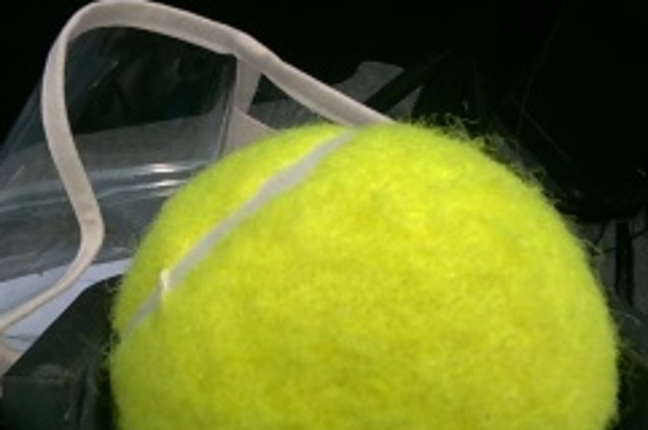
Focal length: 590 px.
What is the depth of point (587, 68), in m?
1.357
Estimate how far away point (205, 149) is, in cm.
27.5
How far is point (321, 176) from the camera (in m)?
0.067
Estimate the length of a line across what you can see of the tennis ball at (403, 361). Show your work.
Real size ≈ 6.2 cm
Edges: (111, 361), (617, 361)
Size in the image = 617 − 111 = 506 px
